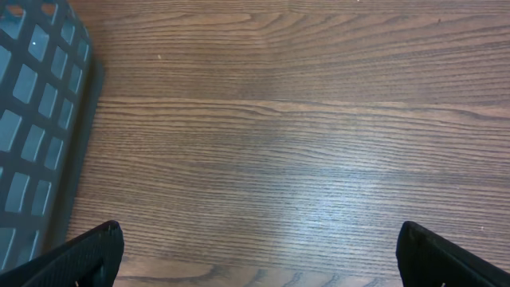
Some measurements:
Q: Distance from the jaw tips to the grey plastic basket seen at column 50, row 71 along the approach axis?
[A] 13.6 centimetres
[B] 7.6 centimetres
A: A
Q: Camera view: the grey plastic basket left or right of the gripper?
[A] left
[B] right
A: A
Q: Would you say the end effector should go up or down, in its camera view, to point directly at the grey plastic basket?
[A] up
[B] down
A: A
